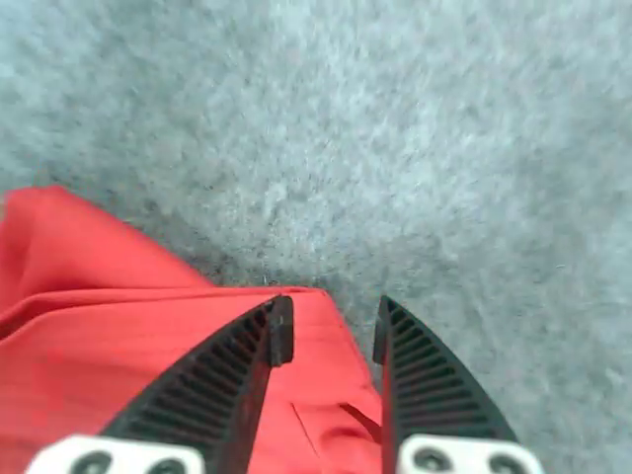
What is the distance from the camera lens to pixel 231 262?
166 mm

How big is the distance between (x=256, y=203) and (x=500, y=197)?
0.089 m

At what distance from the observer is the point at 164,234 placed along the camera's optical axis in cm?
16.4

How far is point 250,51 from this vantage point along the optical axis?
155mm

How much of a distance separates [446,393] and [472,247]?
0.087 metres

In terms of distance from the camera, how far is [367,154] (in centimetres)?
16.1

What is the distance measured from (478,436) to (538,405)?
0.121 m

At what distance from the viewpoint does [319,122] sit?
0.159 metres

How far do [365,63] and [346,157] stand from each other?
0.033 metres

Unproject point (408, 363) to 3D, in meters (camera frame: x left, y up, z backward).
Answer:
(-0.022, -0.030, -0.101)

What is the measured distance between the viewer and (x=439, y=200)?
16.4 centimetres

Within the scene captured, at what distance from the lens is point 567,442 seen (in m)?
0.182

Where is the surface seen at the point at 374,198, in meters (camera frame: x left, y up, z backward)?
(-0.023, 0.012, -0.163)

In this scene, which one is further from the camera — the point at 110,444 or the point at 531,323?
the point at 531,323

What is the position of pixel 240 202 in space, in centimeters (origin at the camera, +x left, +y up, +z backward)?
(2.6, 1.0, -16.3)

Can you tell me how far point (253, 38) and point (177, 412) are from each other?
12.2 centimetres

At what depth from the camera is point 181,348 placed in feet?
0.489

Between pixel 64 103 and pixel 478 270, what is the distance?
0.160 meters

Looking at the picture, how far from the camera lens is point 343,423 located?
0.518 feet

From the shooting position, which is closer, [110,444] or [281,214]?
[110,444]
